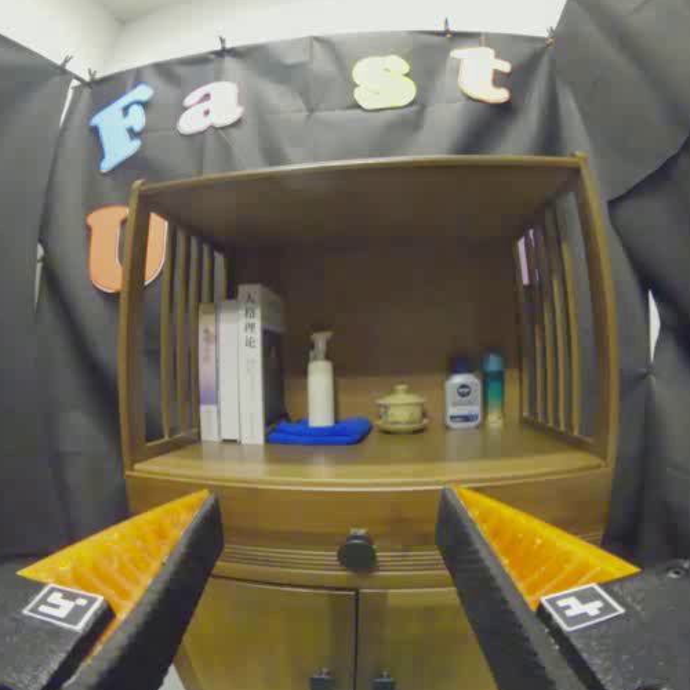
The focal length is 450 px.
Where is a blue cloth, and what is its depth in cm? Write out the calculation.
Location: (345, 432)
Opposite edges: (269, 435), (368, 430)
Size in the image = √((368 - 269)² + (435 - 430)²) = 99 px
Real size ≈ 14.8 cm
Distance = focal length · real size / size in the image = 450 · 14.8 / 99 = 67.3 cm
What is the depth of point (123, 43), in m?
1.788
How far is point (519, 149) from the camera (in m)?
1.081
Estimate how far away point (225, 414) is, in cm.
64.6
